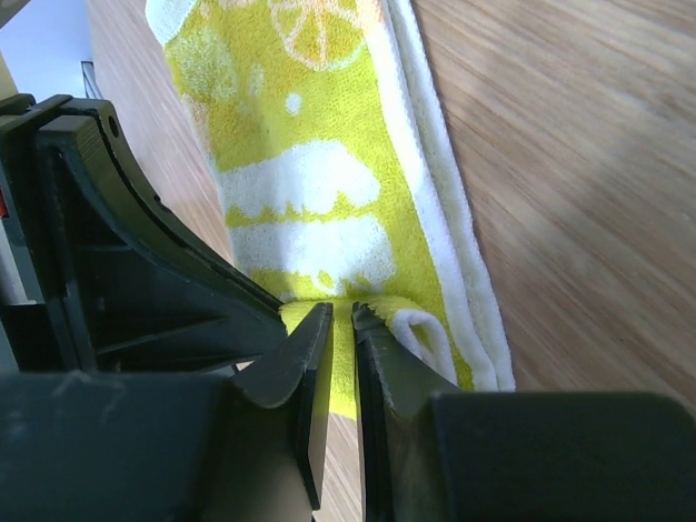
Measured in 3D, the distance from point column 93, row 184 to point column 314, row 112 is 0.068 metres.
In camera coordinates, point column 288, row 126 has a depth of 0.152 metres.
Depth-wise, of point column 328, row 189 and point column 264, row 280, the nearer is point column 328, row 189.
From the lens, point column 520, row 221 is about 0.103 metres away.
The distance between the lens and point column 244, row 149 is 0.186 metres.
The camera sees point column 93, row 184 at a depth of 0.122 metres.
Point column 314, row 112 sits 0.140 metres from the camera.
